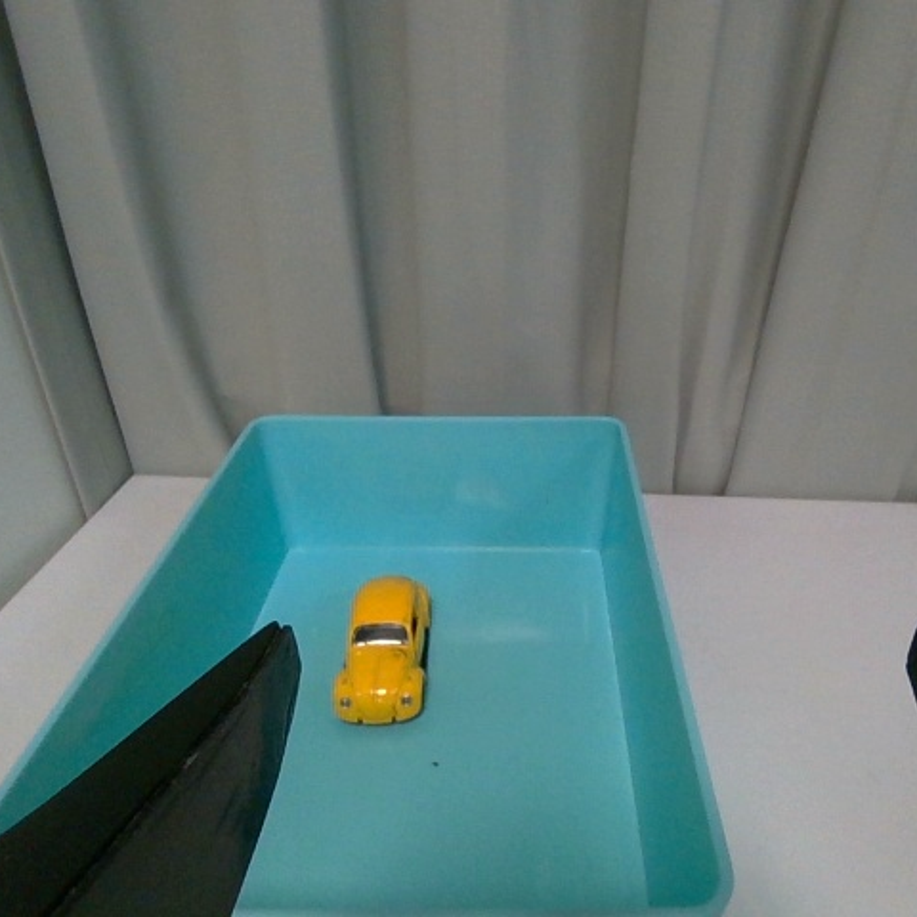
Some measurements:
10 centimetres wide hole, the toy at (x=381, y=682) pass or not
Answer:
yes
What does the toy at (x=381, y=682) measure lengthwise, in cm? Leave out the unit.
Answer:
8.1
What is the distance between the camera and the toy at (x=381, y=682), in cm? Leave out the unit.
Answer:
38.0
